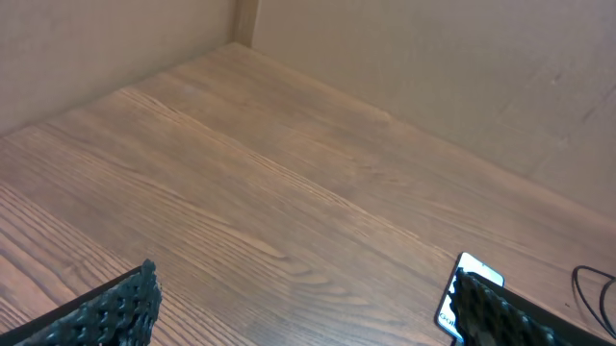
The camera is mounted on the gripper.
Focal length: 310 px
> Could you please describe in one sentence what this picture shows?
A wood-grain surface bordered by plain pale walls, with a white and black object near the dark gripper finger at the lower right and a dark cable at the right edge.
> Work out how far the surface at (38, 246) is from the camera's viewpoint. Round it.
Approx. 14 inches.
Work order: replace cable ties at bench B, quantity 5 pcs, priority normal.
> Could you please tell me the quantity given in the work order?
5 pcs
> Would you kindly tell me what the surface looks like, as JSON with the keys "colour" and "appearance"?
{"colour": "brown", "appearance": "wood grain"}
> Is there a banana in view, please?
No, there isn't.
